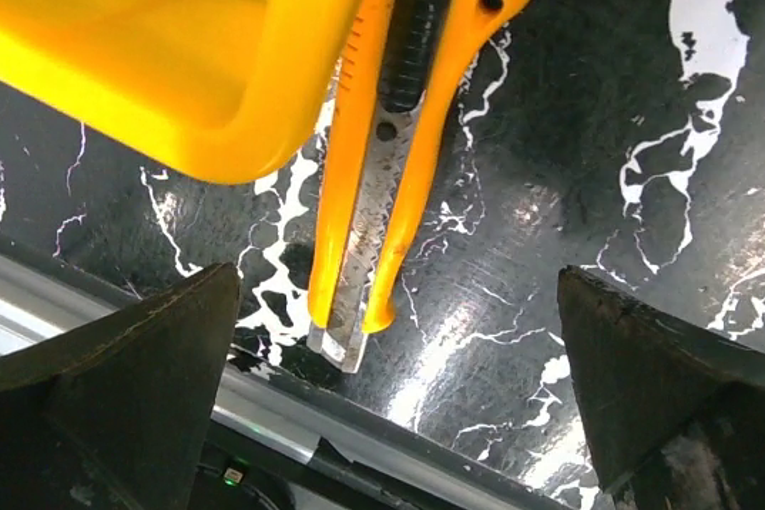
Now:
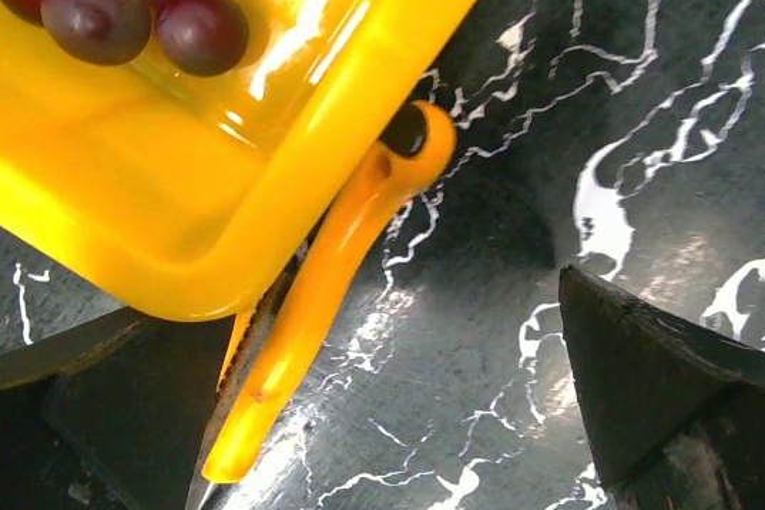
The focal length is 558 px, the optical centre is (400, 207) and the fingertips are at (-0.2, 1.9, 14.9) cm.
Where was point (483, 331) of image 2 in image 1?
[577, 180]
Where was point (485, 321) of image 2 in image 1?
[578, 169]
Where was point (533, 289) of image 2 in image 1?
[629, 127]
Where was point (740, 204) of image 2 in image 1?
out of view
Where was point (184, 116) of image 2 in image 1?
out of view
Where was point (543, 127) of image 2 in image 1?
out of view
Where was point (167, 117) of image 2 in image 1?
[219, 1]
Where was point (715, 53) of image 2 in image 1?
out of view
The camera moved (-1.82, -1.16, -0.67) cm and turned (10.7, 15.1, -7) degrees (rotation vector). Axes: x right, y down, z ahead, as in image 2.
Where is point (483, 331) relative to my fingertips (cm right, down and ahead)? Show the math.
Same point in image 1: (577, 180)
Lens distortion: small
Without the rotation = (577, 180) rotated by (-10.7, -15.1, 7) degrees = (421, 296)
Parallax in x = 421 - 483 = -62 px
Pixels from centre = 421 - 400 = 21 px
Depth = (focal length * move right - pixels from centre * move ahead) / parallax = (558 * (-1.82) - 21 * (-0.67)) / (-62) = (-1015.56 - (-14.07)) / (-62) = -1001.49 / (-62) = 16.2 cm
Right of the camera = (x - centre x) * depth / focal length = (483 - 400) * 16.2 / 558 = 2.4 cm
Down from the camera = (y - centre y) * depth / focal length = (331 - 207) * 16.2 / 558 = 3.6 cm
From the fingertips = (right, down, depth) - fingertips = (2.4, 3.6, 16.2) - (-0.2, 1.9, 14.9) = (2.6, 1.7, 1.3) cm
Is that point where the fingertips would close? no
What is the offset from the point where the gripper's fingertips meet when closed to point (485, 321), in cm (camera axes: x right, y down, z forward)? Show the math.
Same point in image 1: (578, 169)
Lens distortion: small
Without the rotation = (578, 169) rotated by (-10.7, -15.1, 7) degrees = (423, 286)
Parallax in x = 423 - 485 = -62 px
Pixels from centre = 423 - 400 = 23 px
Depth = (focal length * move right - pixels from centre * move ahead) / parallax = (558 * (-1.82) - 23 * (-0.67)) / (-62) = (-1015.56 - (-15.41)) / (-62) = -1000.15 / (-62) = 16.1 cm
Right of the camera = (x - centre x) * depth / focal length = (485 - 400) * 16.1 / 558 = 2.5 cm
Down from the camera = (y - centre y) * depth / focal length = (321 - 207) * 16.1 / 558 = 3.3 cm
From the fingertips = (right, down, depth) - fingertips = (2.5, 3.3, 16.1) - (-0.2, 1.9, 14.9) = (2.7, 1.4, 1.2) cm
Is that point where the fingertips would close? maybe
